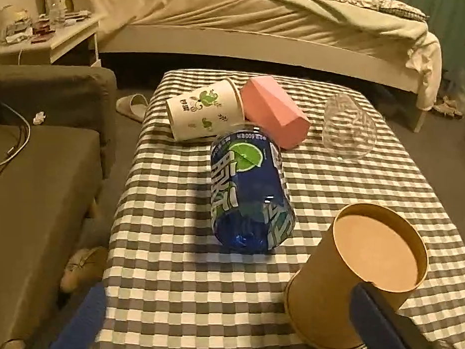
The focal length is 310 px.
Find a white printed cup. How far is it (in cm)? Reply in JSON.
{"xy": [204, 110], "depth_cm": 34.1}
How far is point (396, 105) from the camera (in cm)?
170.1
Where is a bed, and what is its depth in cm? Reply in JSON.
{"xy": [264, 5], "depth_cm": 120.5}
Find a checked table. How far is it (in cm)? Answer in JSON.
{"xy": [229, 345], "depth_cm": 20.7}
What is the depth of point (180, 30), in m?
1.268
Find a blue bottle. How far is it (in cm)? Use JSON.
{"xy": [249, 195], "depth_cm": 23.1}
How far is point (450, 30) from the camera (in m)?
2.387
